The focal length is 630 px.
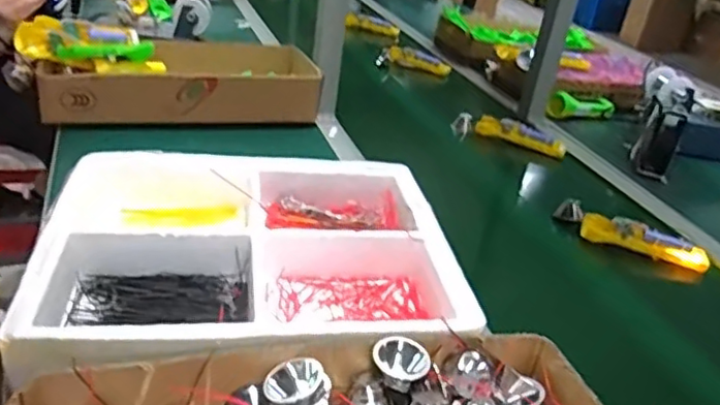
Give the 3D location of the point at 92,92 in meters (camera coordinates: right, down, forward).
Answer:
(-0.380, -0.156, 0.901)

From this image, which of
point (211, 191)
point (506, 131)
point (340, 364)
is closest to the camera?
point (340, 364)

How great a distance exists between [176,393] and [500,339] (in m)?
0.265

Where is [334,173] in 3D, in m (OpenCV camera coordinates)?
(-0.031, -0.036, 0.762)

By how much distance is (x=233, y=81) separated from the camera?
96.3 centimetres

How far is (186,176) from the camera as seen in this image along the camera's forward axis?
732 millimetres

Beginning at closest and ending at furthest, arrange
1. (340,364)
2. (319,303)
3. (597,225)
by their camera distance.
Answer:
(340,364) < (319,303) < (597,225)

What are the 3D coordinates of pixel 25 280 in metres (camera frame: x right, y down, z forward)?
(-0.275, 0.064, 0.524)

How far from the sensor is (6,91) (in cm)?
149.6

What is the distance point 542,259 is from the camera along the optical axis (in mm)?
1515

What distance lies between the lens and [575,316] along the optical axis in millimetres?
1541

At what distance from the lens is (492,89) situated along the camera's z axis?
1.438 m

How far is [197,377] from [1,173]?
5.608ft

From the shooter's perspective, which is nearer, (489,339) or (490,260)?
(489,339)

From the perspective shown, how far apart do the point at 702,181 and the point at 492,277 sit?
544 mm

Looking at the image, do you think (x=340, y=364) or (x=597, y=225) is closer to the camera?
(x=340, y=364)

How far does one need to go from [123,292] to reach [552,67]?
885 mm

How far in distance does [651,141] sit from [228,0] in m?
1.170

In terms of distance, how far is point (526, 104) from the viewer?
121.5 cm

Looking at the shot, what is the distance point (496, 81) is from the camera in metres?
1.423

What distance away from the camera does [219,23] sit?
154.2 cm

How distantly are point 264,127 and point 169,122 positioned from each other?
0.485ft

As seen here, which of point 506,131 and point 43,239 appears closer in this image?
point 43,239
